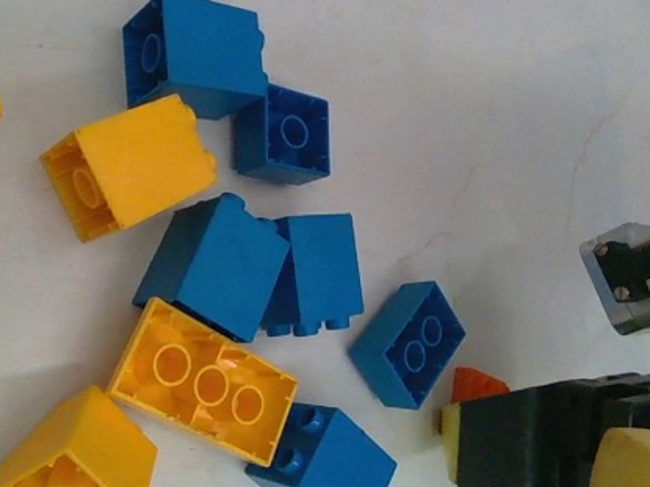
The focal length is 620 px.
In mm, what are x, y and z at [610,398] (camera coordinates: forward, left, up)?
(235, -104, -57)

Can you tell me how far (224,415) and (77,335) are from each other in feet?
0.179

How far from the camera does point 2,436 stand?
6.81 inches

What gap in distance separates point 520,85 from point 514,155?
1.99 inches

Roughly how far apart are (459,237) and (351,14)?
0.418ft

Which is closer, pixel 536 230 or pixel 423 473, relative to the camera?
pixel 423 473

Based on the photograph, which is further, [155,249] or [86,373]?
[155,249]

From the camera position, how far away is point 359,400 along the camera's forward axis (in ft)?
0.887

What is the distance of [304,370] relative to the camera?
0.252 m

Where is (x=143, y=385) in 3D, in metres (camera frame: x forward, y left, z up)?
(0.187, 0.056, -0.044)

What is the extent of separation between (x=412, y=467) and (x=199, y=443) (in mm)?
115

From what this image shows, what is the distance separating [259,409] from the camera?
0.685ft

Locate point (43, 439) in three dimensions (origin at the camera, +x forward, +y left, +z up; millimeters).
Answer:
(168, 80, -55)

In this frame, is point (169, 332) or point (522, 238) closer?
point (169, 332)

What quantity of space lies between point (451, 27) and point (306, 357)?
0.700 feet

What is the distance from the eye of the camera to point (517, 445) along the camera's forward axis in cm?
24.5

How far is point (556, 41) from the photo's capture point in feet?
1.436

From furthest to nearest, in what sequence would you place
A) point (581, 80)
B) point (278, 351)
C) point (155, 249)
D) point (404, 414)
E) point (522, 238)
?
point (581, 80) > point (522, 238) > point (404, 414) > point (278, 351) > point (155, 249)

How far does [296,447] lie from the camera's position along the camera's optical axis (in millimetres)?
217

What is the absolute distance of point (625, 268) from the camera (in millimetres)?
245

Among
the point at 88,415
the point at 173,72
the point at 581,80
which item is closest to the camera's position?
the point at 88,415

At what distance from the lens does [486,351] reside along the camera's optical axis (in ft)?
1.106
